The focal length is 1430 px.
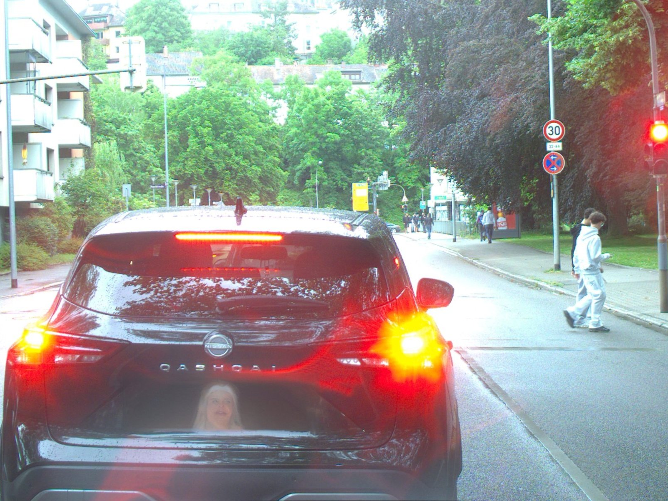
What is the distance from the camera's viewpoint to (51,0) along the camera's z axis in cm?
5494

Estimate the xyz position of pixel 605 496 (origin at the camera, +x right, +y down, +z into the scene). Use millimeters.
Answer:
(1564, 1411, 8243)

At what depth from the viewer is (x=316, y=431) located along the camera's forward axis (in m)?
5.09

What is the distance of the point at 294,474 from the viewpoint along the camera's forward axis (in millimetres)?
5085

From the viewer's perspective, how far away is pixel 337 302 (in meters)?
5.25

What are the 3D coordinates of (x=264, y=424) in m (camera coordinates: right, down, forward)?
(-0.25, 0.62, 5.11)

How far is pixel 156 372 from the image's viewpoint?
502 cm

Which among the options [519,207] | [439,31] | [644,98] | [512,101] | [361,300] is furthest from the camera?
[519,207]

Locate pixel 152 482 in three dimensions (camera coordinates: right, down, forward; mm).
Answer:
(-633, 803, 4984)

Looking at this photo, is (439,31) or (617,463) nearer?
(617,463)

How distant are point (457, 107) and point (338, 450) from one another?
54.9m

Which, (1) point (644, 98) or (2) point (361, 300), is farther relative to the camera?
(1) point (644, 98)

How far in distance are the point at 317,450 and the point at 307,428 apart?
9cm

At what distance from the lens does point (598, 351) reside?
1751 cm

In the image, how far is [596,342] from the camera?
61.9ft

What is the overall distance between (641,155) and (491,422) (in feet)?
138

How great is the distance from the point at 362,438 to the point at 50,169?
5119 centimetres

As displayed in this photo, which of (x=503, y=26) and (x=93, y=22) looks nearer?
(x=503, y=26)

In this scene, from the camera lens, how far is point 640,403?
12612 millimetres

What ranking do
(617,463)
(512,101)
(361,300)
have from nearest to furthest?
1. (361,300)
2. (617,463)
3. (512,101)

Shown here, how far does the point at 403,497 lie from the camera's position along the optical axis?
16.8 feet

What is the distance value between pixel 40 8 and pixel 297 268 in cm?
5187

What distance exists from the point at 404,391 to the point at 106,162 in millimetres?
71080
